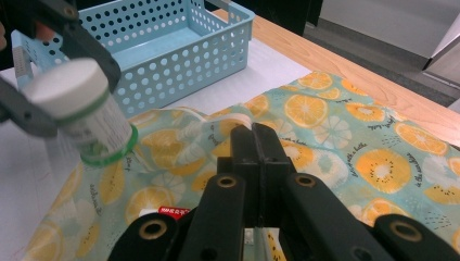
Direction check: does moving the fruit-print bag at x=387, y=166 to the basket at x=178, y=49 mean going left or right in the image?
left
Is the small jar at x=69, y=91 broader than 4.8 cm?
nope
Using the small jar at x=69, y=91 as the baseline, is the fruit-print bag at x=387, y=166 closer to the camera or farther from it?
farther
